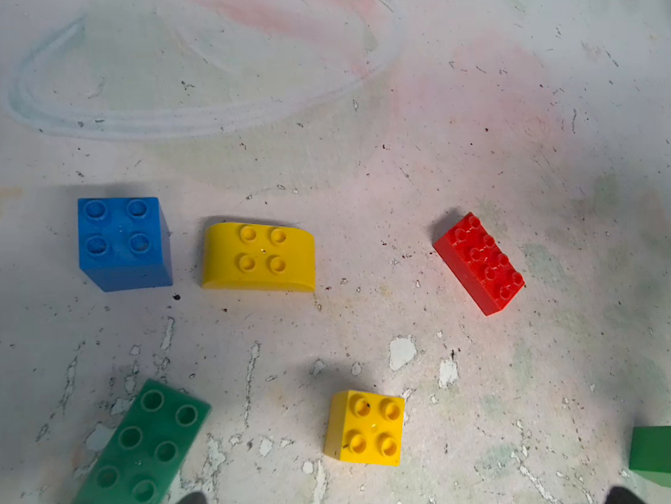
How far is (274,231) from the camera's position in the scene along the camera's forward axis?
24.1 centimetres

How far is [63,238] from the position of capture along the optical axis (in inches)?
9.40

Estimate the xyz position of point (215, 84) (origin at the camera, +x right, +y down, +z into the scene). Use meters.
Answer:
(-0.076, -0.104, 0.289)

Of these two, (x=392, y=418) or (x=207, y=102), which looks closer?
(x=392, y=418)

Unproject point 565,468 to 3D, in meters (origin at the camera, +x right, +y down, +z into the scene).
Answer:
(0.163, 0.143, 0.253)

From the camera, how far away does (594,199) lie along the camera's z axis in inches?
13.32

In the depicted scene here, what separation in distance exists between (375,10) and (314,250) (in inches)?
8.55

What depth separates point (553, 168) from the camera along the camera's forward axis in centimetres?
33.8

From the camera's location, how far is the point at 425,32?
352 millimetres

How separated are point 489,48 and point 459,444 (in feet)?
1.079

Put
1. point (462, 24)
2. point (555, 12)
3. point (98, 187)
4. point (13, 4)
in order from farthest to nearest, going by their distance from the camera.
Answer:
point (555, 12) > point (462, 24) > point (13, 4) > point (98, 187)

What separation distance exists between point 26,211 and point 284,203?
0.129m

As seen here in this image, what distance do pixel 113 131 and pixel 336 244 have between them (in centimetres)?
14.2

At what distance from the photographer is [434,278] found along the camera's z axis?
277 millimetres

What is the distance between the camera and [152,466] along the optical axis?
0.642 ft

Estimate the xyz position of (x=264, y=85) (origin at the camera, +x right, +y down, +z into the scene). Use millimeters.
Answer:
(-46, -108, 297)

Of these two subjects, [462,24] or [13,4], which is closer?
[13,4]

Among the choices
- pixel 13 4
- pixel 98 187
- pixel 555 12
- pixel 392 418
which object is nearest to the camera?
pixel 392 418

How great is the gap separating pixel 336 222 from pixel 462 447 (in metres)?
0.160

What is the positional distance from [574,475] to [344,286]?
0.674ft

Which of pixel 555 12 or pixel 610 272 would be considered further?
pixel 555 12

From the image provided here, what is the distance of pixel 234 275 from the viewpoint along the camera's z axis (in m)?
0.232

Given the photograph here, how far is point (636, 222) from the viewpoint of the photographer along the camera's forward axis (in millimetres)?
343
